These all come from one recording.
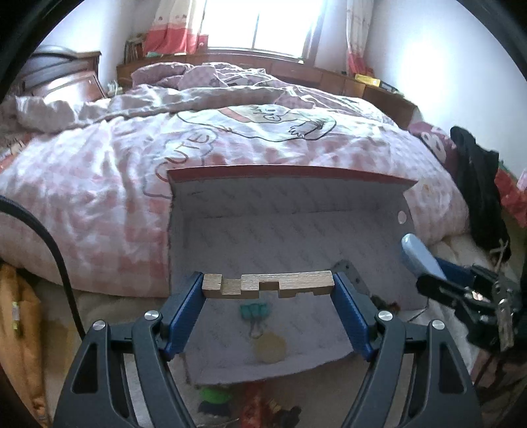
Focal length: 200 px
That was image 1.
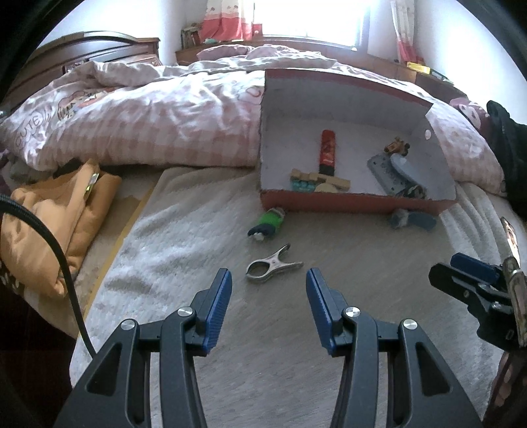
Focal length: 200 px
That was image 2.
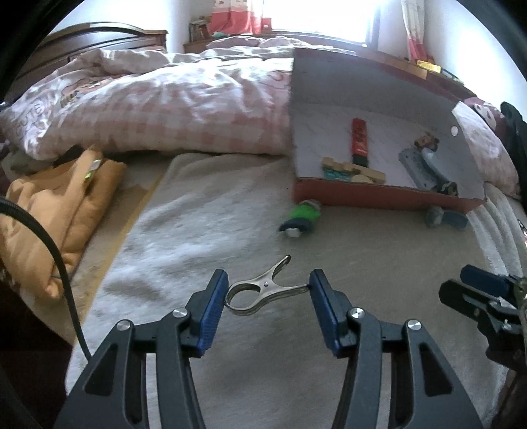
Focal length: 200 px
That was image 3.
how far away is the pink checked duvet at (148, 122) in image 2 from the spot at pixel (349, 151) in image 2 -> The distance is about 0.319 m.
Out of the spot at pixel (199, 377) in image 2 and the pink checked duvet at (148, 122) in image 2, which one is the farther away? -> Farther: the pink checked duvet at (148, 122) in image 2
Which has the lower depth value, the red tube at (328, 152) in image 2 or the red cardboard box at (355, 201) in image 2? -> the red cardboard box
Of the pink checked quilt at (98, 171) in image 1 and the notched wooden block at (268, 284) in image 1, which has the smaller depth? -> The notched wooden block is closer to the camera.
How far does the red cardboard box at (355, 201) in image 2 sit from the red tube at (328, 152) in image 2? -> Roughly 0.087 m.
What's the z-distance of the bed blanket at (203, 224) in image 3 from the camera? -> It's roughly 0.186 m from the lens.
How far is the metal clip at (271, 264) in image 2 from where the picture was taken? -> Around 0.175 m.
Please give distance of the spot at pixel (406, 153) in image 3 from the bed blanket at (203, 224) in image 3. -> Estimated: 0.266 m.
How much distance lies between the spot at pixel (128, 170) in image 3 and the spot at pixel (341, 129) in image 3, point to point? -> I'd say 0.330 m.
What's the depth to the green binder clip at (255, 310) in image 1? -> Close to 0.183 m.
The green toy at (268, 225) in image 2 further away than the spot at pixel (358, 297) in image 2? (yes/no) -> yes
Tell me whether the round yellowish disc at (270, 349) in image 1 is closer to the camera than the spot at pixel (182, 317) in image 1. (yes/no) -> no
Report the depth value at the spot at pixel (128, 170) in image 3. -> Depth: 0.270 m.
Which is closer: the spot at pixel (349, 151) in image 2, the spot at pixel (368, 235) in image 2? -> The spot at pixel (368, 235) in image 2 sits closer.
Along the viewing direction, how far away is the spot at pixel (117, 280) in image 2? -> That's 0.168 m.
